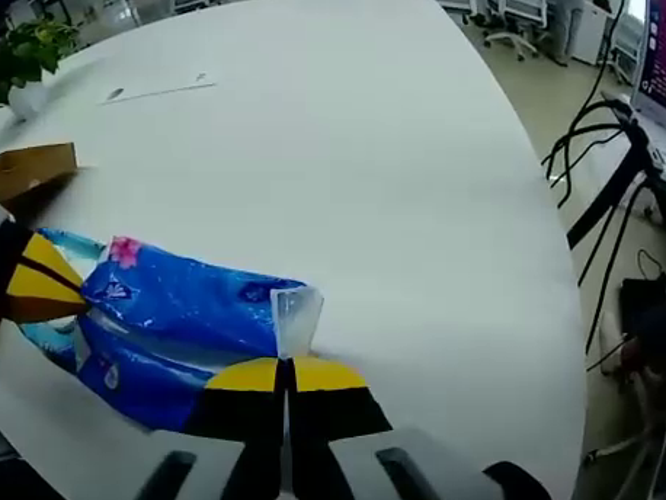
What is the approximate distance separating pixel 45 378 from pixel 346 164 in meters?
0.371

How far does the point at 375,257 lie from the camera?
23.8 centimetres

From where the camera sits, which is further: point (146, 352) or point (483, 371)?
point (483, 371)

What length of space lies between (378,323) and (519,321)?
0.115 metres

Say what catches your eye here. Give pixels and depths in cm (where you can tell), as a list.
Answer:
- table (370, 156): 29.5 cm
- shoe box (22, 170)

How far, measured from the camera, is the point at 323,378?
0.311 ft

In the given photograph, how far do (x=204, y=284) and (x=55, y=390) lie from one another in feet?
0.737

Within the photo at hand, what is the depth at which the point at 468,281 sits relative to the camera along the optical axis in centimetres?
22.3

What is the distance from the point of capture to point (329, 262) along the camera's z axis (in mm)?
237

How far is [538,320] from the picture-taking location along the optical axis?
20.1 cm

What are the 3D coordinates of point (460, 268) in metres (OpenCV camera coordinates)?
(0.102, 0.016, 0.229)

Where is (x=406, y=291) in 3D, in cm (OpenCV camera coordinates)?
(5.5, 3.1, 22.2)

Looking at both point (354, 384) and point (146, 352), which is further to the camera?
point (146, 352)

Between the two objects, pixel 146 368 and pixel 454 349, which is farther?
pixel 454 349

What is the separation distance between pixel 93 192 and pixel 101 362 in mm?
291

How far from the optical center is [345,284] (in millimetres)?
227

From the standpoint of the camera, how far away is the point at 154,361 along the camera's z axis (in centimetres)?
11.7

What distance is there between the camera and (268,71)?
0.404 m
